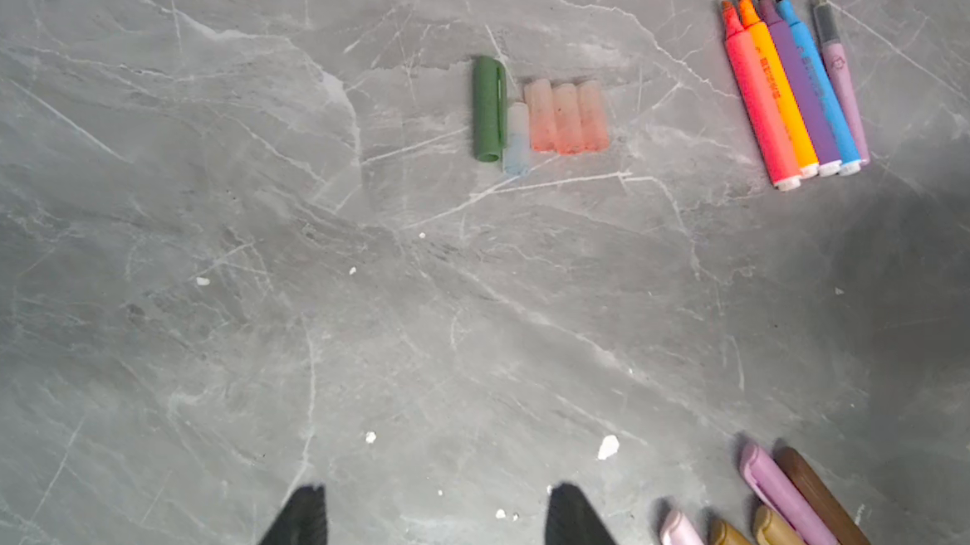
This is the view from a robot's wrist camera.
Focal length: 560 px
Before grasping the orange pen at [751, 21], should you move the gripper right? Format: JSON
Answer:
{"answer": true}
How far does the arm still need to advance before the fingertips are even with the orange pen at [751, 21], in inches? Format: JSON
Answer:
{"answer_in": 12.4}
